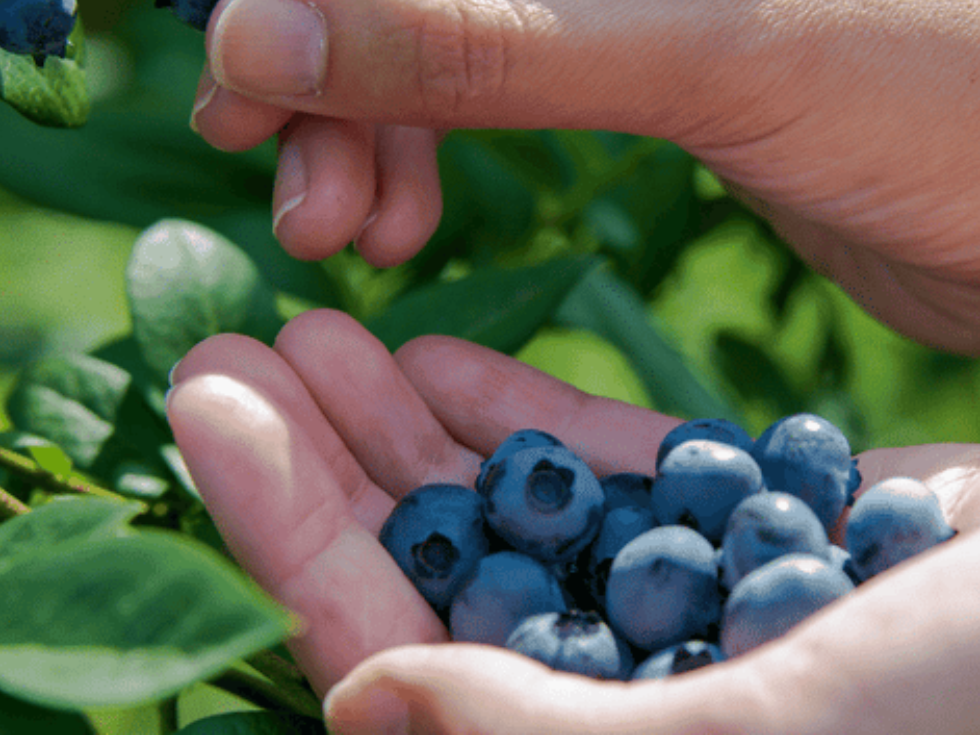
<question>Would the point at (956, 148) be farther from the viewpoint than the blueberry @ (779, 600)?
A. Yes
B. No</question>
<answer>A. Yes</answer>
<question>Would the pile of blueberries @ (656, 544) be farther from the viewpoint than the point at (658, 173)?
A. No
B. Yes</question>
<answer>A. No</answer>
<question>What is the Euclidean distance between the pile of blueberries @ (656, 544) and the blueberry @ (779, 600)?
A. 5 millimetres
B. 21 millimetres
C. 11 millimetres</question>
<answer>B. 21 millimetres</answer>
